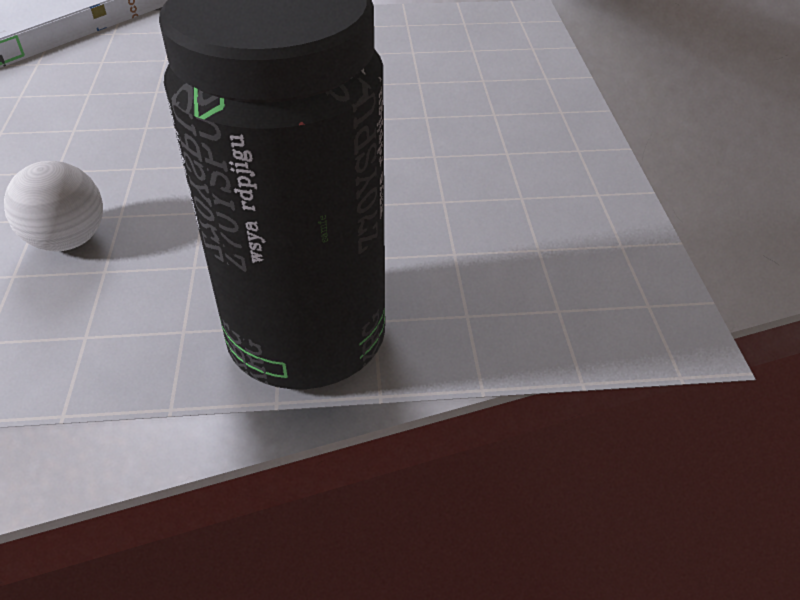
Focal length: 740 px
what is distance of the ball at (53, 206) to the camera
about 30.9 centimeters

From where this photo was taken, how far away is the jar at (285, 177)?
about 20.7 centimeters

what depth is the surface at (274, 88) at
about 19.0 centimeters

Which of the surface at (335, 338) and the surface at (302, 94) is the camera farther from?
the surface at (335, 338)

